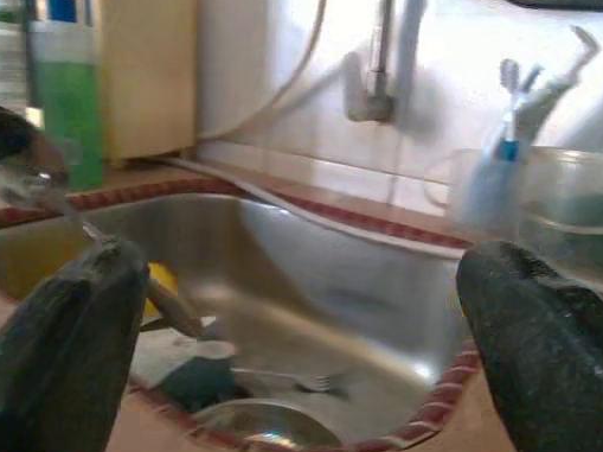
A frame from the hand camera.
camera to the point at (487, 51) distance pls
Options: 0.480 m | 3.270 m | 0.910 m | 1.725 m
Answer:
0.480 m
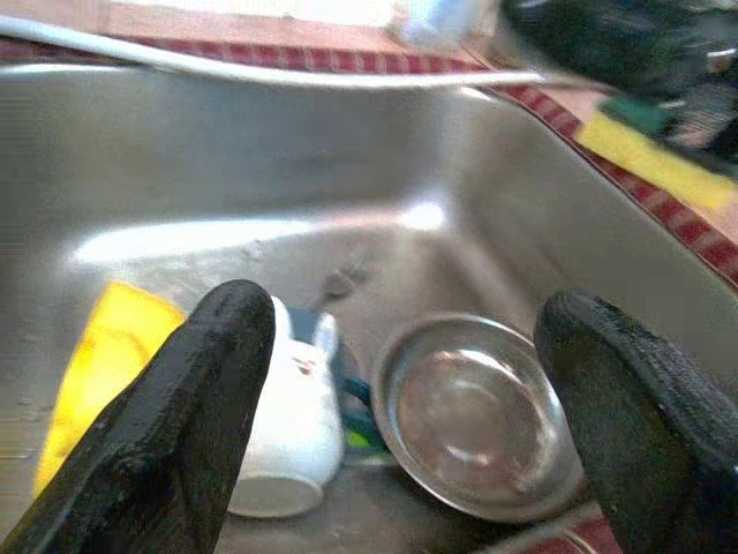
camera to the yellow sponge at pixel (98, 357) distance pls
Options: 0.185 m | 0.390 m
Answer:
0.185 m
